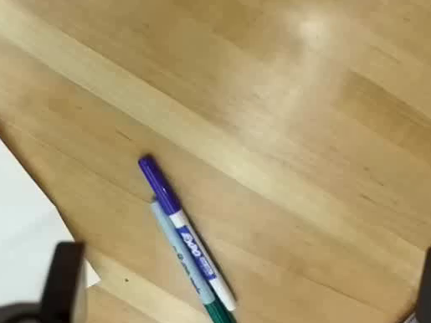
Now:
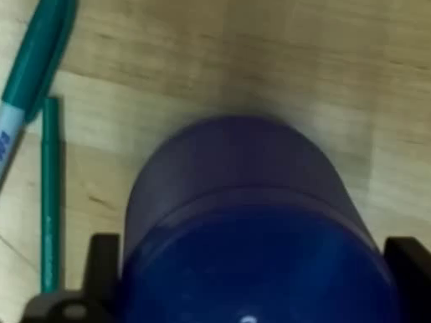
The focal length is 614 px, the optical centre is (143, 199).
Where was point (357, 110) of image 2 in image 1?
out of view
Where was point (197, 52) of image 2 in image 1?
out of view
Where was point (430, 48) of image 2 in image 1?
out of view
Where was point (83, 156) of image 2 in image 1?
out of view
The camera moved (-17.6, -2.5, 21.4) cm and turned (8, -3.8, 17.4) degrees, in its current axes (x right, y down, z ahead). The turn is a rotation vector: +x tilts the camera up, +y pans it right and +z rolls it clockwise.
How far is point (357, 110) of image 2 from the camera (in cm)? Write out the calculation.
Match in image 1: out of view, so can't triangulate
Depth by eye ~ 22.5 cm
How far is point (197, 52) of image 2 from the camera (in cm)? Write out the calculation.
Match in image 1: out of view, so can't triangulate
Depth by eye ~ 22.6 cm
